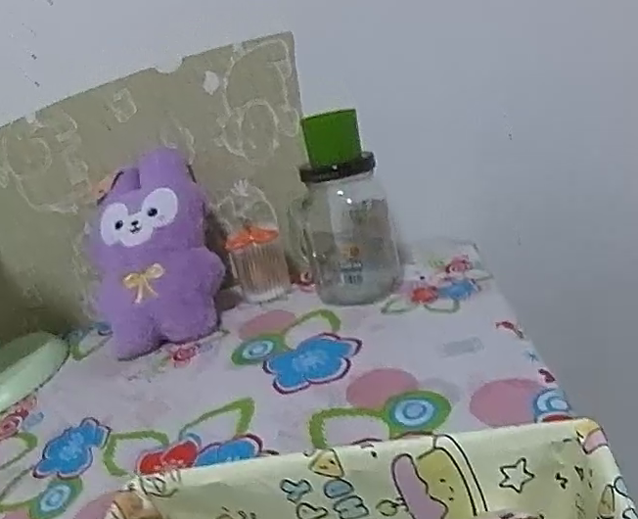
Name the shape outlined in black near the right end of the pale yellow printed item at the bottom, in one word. star
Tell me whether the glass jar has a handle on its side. yes, it has one
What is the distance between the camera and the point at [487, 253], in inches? 28.4 inches
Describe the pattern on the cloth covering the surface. colorful flowers and circles
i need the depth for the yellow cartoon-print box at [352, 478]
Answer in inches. 8.5 inches
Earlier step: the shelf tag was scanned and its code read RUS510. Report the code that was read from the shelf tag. The shelf tag code was RUS510.
